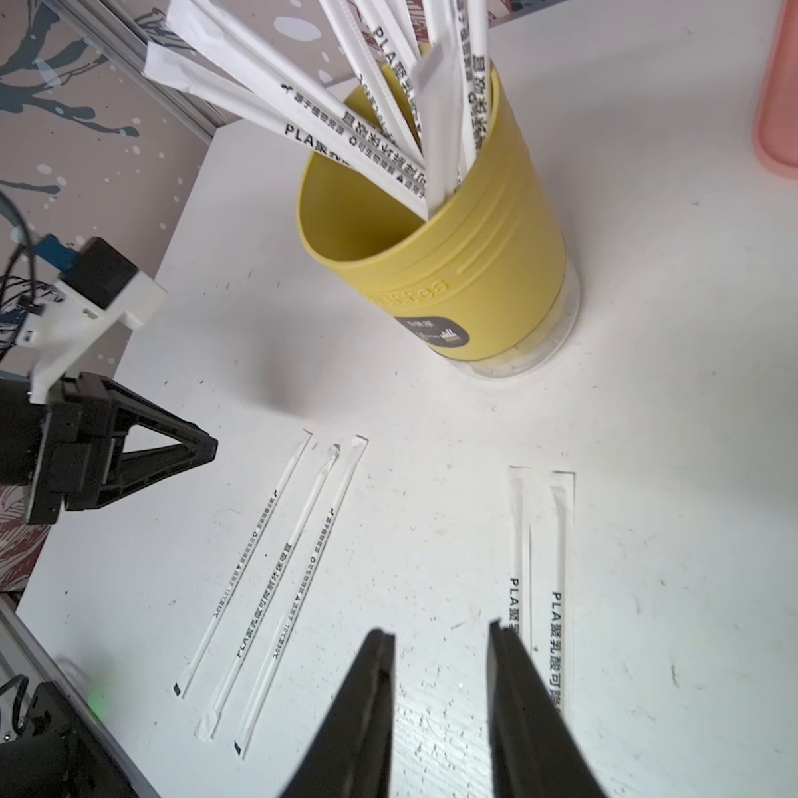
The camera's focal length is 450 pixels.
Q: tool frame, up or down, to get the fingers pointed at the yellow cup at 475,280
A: up
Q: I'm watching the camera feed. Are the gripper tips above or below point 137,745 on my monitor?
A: above
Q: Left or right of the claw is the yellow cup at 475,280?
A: right
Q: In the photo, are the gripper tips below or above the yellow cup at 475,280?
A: below
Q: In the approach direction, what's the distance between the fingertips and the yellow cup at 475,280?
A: about 0.15 m
